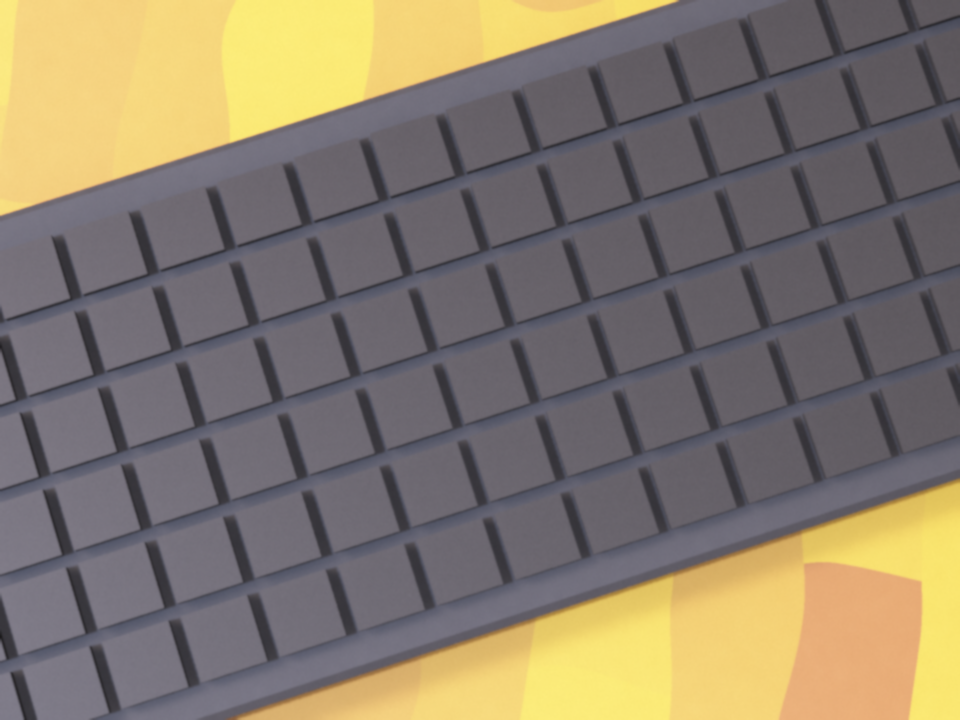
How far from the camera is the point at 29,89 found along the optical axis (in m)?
0.539

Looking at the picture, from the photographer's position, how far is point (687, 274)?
518 mm

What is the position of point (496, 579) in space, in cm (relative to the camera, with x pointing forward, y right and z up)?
(50.6, 0.4, -5.1)

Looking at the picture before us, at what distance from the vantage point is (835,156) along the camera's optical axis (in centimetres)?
51.9

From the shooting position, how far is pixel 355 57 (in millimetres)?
540

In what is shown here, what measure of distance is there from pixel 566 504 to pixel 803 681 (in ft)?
0.234

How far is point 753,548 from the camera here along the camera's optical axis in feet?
1.717

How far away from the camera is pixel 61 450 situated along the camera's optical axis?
51.0cm

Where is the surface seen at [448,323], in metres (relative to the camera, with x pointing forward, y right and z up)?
(0.514, -0.007, 0.009)

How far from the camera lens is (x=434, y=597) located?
50.8 cm

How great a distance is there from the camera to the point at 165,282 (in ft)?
1.689

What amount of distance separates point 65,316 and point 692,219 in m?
0.149

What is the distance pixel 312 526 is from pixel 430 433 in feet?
0.114

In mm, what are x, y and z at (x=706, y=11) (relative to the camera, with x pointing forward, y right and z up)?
(527, 54, 84)

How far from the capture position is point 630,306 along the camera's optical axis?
51.4cm

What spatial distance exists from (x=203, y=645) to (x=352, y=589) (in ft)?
0.120

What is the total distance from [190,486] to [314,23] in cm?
12.0

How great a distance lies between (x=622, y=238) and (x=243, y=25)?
10.9 cm
